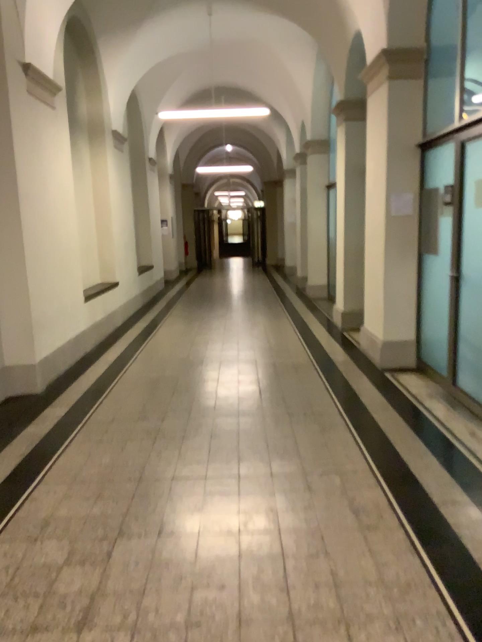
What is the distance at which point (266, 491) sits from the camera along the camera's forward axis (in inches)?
117

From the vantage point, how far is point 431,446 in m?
3.46

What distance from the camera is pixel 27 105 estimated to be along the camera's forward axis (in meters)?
4.85

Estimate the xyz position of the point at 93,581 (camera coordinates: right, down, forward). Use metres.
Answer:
(-0.63, 1.14, 2.27)

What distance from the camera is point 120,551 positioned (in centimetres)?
247

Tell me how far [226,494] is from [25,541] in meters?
1.04

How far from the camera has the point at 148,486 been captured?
306 centimetres

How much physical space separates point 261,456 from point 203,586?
1.25 metres

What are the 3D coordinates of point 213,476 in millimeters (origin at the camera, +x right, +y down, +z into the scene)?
(-158, 967, 3156)

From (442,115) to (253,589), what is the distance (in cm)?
392

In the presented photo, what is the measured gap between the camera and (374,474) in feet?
10.3

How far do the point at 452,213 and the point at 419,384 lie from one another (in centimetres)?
154

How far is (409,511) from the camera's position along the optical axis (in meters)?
2.72

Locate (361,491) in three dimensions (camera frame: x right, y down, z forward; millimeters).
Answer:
(671, 981, 2932)

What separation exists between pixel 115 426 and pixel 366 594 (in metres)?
2.35

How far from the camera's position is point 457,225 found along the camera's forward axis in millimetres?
4301

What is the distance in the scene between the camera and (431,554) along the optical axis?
2375 mm
